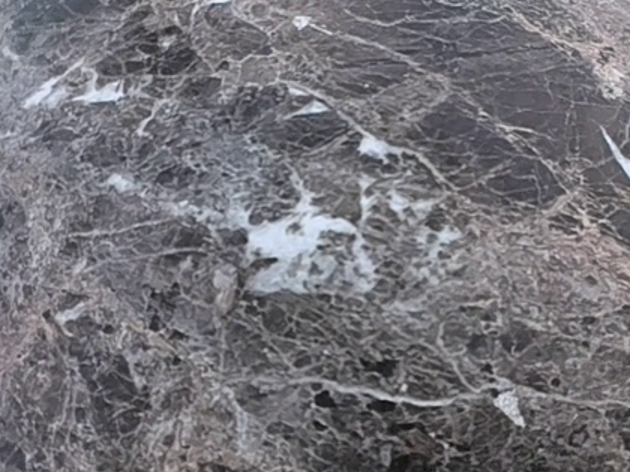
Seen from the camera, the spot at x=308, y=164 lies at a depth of 13.7 centimetres.
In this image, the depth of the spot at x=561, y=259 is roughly 11.6 centimetres.
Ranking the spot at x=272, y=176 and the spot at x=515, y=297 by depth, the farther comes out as the spot at x=272, y=176.
